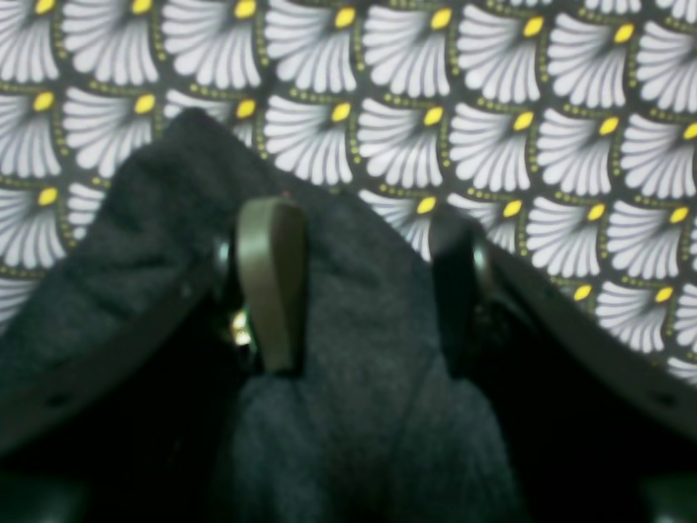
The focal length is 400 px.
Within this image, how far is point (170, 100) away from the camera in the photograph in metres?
0.115

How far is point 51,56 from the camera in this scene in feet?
0.375

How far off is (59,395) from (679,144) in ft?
0.544

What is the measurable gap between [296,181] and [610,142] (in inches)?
3.79

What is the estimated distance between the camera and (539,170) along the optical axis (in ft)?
0.389

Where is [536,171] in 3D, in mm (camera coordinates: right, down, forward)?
(57, -27, 119)

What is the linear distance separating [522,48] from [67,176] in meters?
0.137

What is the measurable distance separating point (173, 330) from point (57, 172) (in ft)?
0.264

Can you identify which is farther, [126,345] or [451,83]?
[451,83]

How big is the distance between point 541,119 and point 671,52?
44 millimetres

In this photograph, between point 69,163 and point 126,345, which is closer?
point 126,345

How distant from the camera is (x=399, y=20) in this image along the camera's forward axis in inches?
4.41

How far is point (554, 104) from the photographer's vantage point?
116 mm

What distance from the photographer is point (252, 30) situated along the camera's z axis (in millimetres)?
112

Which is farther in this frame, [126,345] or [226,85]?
[226,85]

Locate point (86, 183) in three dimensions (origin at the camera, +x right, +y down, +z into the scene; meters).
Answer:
(-0.076, -0.023, 0.119)

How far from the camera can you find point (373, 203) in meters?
0.119

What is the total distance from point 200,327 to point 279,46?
81mm

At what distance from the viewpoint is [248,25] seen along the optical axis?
0.112 m

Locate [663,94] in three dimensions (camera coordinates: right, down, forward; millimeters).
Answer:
(96, -51, 116)

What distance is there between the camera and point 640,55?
11.4 cm
